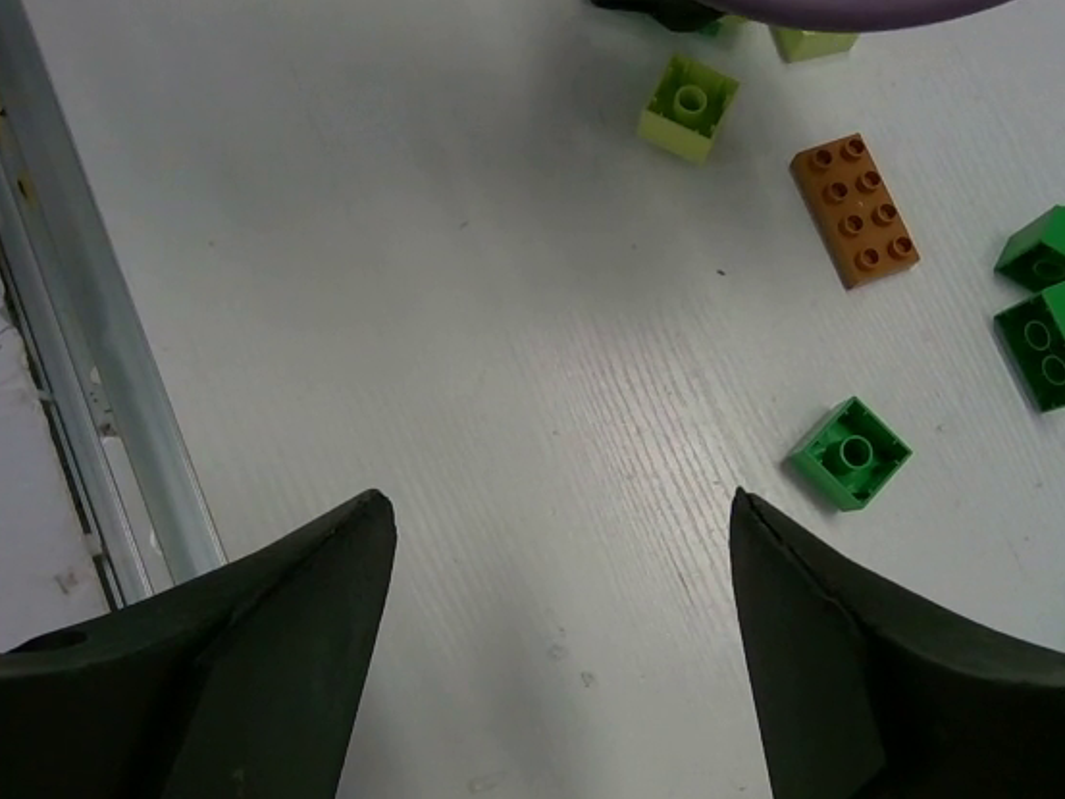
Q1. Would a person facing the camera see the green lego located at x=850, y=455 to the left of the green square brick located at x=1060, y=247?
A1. No.

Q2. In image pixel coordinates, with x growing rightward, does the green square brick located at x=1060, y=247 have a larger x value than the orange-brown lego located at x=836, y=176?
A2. Yes.

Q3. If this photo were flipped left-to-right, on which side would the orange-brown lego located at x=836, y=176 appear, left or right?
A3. Left.

